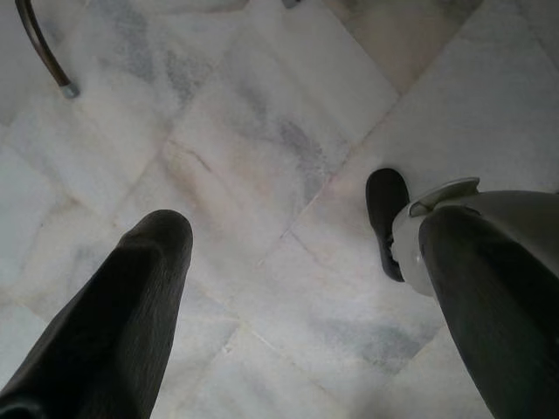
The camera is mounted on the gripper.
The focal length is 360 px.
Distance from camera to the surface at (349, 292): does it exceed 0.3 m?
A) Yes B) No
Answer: A
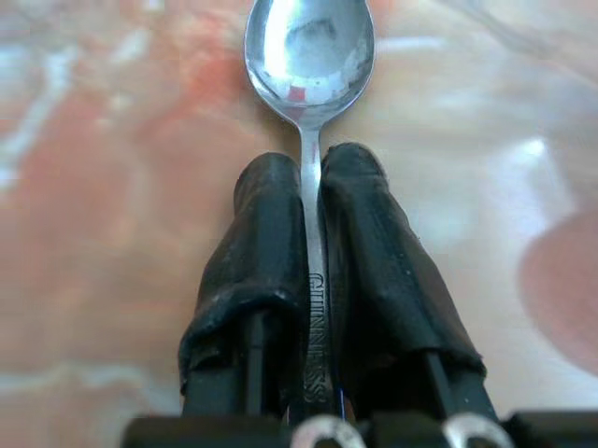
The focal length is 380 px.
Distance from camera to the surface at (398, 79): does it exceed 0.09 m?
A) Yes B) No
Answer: A
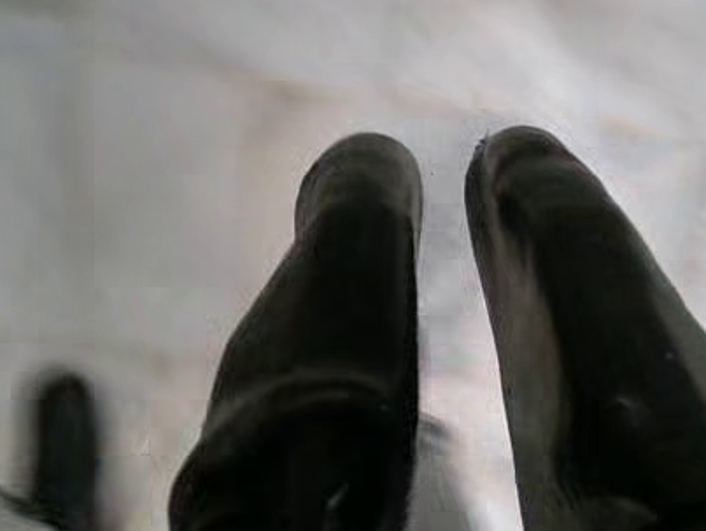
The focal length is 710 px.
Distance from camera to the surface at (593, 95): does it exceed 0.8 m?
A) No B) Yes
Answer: A
